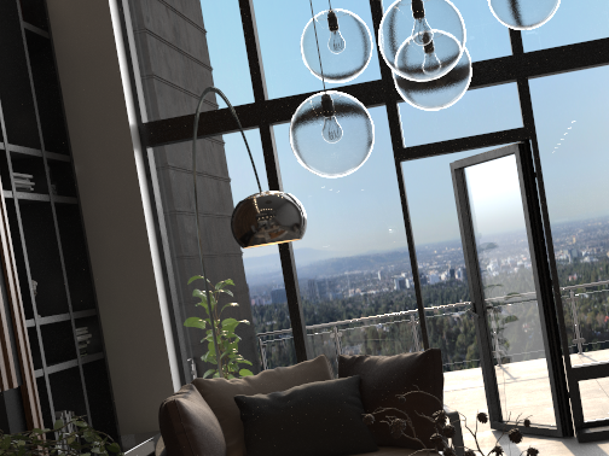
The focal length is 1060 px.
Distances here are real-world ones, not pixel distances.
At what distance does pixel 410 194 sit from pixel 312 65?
69.3 feet

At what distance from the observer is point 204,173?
7288 mm

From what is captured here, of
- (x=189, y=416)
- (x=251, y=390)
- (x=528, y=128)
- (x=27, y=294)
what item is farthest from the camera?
(x=528, y=128)

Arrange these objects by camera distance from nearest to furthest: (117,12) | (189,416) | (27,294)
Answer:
(189,416) < (27,294) < (117,12)

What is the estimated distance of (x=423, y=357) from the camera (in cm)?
511

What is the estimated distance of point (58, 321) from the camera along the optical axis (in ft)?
21.2

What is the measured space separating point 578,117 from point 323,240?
1.85 meters

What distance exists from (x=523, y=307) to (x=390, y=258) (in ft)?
3.18

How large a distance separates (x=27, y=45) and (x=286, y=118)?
70.2 inches

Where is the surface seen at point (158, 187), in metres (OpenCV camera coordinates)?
(-0.99, -0.27, 7.34)

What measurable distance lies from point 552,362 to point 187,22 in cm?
335

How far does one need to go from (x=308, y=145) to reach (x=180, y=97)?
4.55m

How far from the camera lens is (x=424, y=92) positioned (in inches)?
124

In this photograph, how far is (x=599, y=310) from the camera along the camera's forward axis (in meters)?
6.81

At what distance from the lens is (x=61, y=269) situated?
21.9ft

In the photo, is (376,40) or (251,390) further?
(376,40)

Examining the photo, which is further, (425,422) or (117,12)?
(117,12)

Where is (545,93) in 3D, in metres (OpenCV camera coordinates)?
(1.57, -0.87, 6.89)

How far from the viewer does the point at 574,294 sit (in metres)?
6.84

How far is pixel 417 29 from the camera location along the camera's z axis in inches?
112

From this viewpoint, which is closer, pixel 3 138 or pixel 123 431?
pixel 3 138

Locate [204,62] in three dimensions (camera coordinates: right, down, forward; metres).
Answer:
(-0.67, -1.11, 7.30)

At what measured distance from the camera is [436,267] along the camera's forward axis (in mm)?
24322
